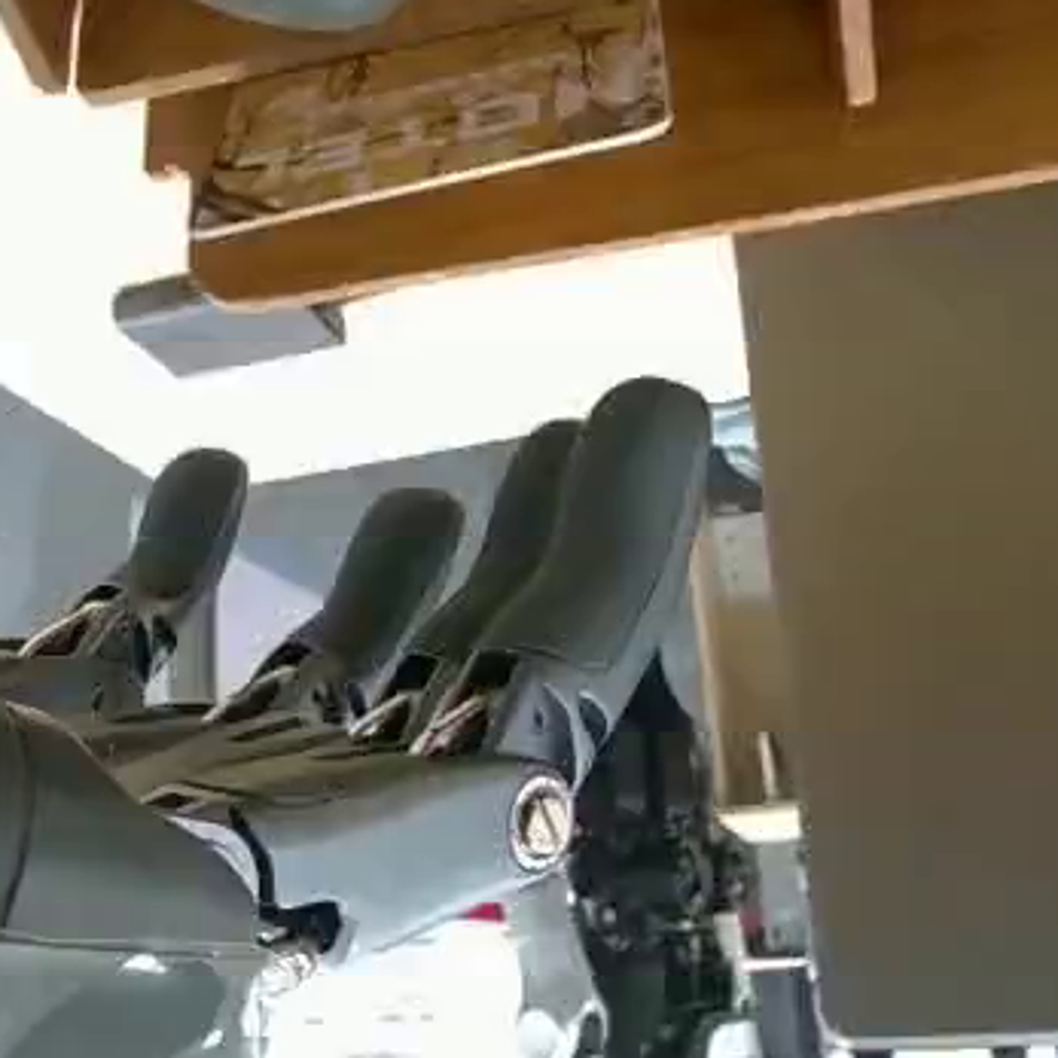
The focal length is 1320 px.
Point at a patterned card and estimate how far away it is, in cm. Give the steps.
Location: (394, 120)
Edges: (215, 163), (667, 61)
Size in the image = sqrt((667 - 215)^2 + (163 - 61)^2) = 463 px
Real size: about 5.2 cm
Distance = focal length * real size / size in the image = 1320 * 5.2 / 463 = 14.8 cm
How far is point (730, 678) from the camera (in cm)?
277.3
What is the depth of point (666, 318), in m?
0.501
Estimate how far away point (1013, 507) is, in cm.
27.5
